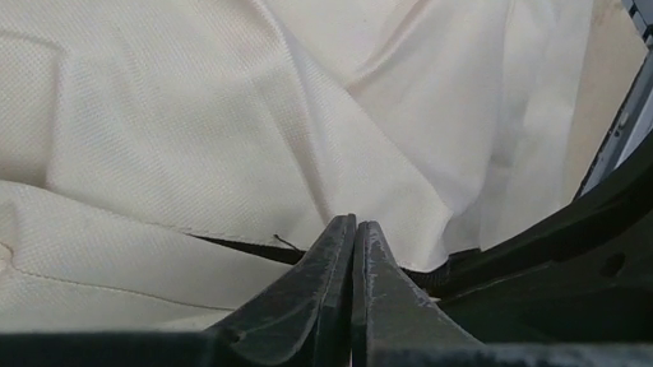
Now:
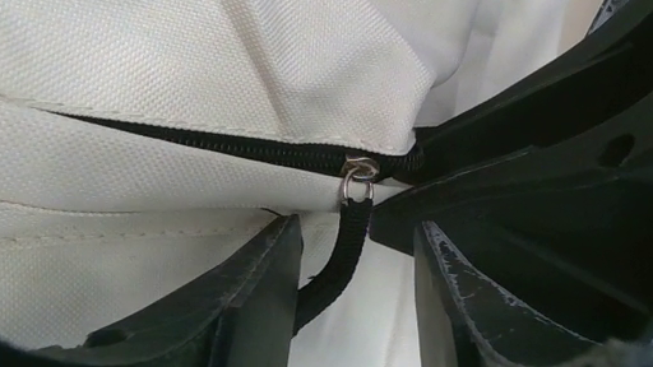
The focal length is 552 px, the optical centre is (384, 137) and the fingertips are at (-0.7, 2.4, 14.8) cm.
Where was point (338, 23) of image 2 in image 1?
[376, 169]
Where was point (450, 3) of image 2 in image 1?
[469, 142]
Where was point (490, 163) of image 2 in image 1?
[520, 274]
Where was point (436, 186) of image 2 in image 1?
[477, 291]
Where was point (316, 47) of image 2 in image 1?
[360, 187]
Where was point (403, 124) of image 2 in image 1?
[427, 247]
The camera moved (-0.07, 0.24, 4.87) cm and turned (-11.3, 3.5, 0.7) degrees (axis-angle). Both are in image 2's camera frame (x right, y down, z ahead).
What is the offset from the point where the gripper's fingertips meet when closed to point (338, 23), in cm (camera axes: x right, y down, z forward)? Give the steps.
In image 1: (376, 169)
Lens distortion: small
With the camera's turn undone = (376, 169) rotated by (11.3, -3.5, -0.7) degrees = (342, 60)
Disparity in y = 60 - 23 = 37 px
Pixels from centre = 60 - 137 = -77 px
Depth = (focal length * move down - pixels from centre * move ahead) / disparity = (552 * 0.24 - (-77) * 4.87) / 37 = (132.48 - (-374.99)) / 37 = 507.47 / 37 = 13.7 cm
Right of the camera = (x - centre x) * depth / focal length = (338 - 384) * 13.7 / 552 = -1.1 cm
Down from the camera = (y - centre y) * depth / focal length = (23 - 137) * 13.7 / 552 = -2.8 cm
Offset = (right, down, depth) - fingertips = (-1.1, -2.8, 13.7) - (-0.7, 2.4, 14.8) = (-0.4, -5.2, -1.1) cm
Between the fingers? no
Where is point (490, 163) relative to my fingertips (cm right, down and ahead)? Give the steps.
In image 1: (520, 274)
Lens distortion: small
With the camera's turn undone = (520, 274) rotated by (11.3, -3.5, -0.7) degrees = (482, 160)
Disparity in x = 482 - 490 = -8 px, too small to triangulate
Estimated depth ≈ 14.5 cm
Right of the camera = (x - centre x) * depth / focal length = (490 - 384) * 14.5 / 552 = 2.8 cm
Down from the camera = (y - centre y) * depth / focal length = (163 - 137) * 14.5 / 552 = 0.7 cm
Offset = (right, down, depth) - fingertips = (2.8, 0.7, 14.5) - (-0.7, 2.4, 14.8) = (3.5, -1.7, -0.3) cm
Between the fingers? maybe
